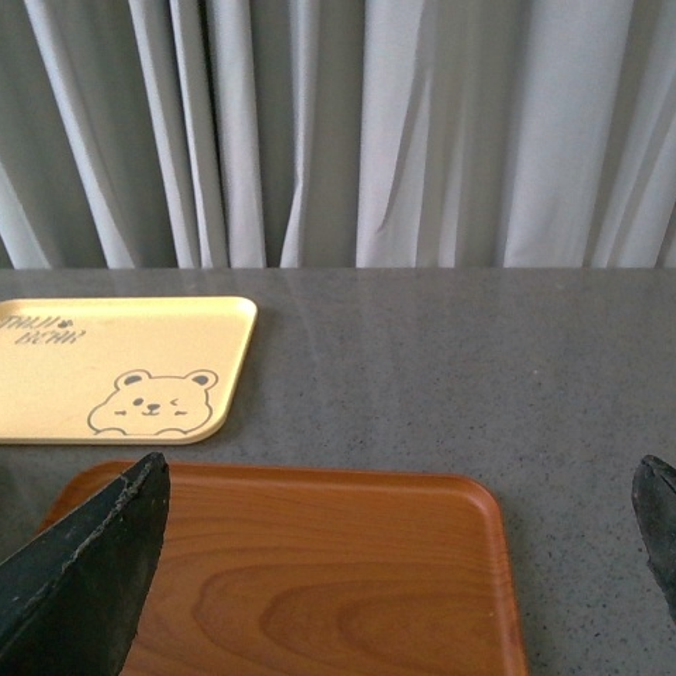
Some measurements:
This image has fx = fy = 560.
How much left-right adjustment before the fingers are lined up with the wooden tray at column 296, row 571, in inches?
left 1.8 inches
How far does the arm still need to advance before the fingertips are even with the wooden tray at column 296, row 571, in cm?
15.6 centimeters
